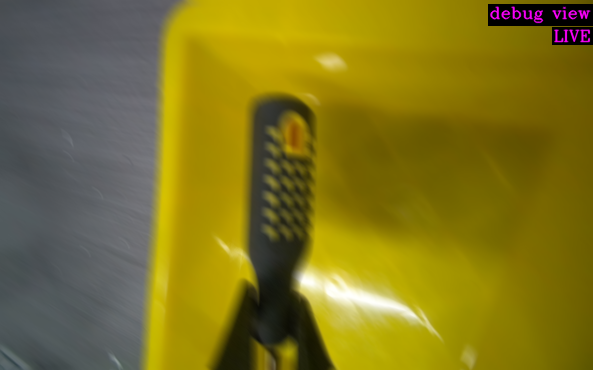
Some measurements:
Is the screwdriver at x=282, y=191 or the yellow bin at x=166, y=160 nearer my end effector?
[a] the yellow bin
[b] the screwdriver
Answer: [b] the screwdriver
